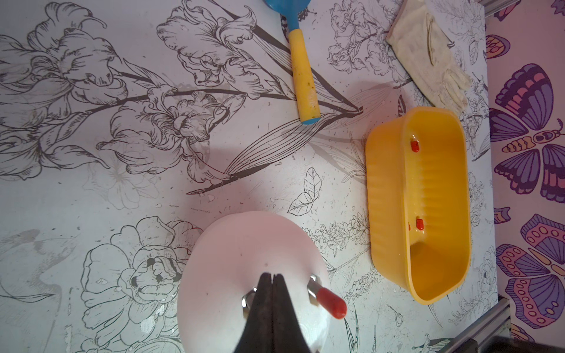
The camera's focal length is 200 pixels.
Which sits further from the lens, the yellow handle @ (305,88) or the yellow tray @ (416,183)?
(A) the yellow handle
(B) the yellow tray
B

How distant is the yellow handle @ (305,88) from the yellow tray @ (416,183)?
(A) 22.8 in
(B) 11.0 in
B

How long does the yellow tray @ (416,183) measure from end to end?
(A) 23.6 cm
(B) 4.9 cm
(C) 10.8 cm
A

